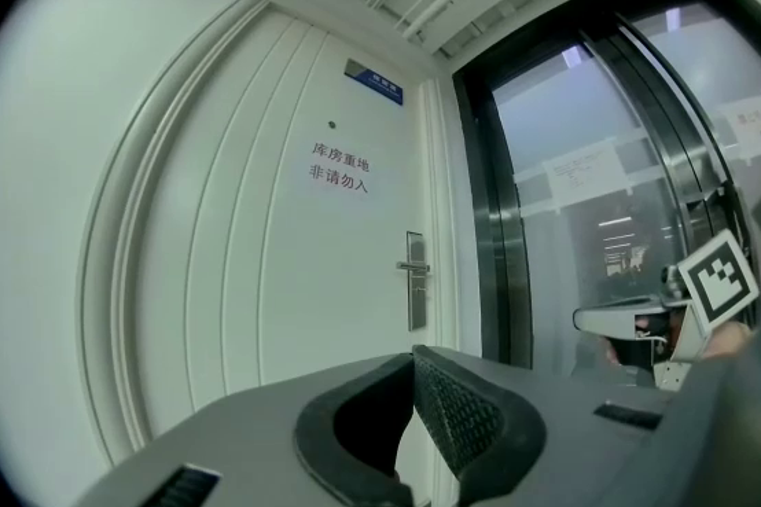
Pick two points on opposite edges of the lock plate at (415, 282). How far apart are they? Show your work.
True span ≈ 33.2 cm
Edge pixels: (407, 233), (424, 327)
Span in pixels = √((424 − 407)² + (327 − 233)²) = 96 px
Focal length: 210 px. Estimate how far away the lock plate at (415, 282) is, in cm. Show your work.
Depth = focal length × true span ÷ span in pixels = 210 × 33.2 ÷ 96 = 72.6 cm
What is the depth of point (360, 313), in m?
0.55
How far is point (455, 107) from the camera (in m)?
1.12
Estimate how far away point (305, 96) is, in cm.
53.2
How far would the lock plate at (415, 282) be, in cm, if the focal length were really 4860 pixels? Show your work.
Depth = focal length × true span ÷ span in pixels = 4860 × 33.2 ÷ 96 = 1680.8 cm
